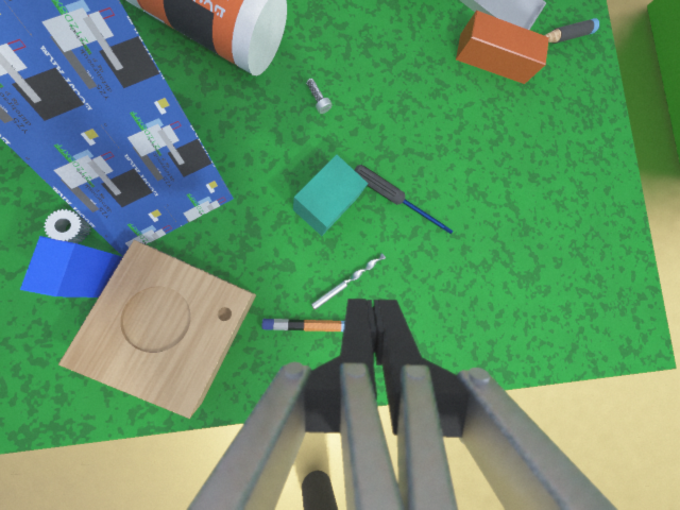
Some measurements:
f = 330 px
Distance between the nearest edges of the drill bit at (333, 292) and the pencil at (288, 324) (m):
0.01
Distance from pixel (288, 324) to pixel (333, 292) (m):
0.05
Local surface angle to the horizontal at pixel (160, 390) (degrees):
0
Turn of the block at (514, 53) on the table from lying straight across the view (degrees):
13
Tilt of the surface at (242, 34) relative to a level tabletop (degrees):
50
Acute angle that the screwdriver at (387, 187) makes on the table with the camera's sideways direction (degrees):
31
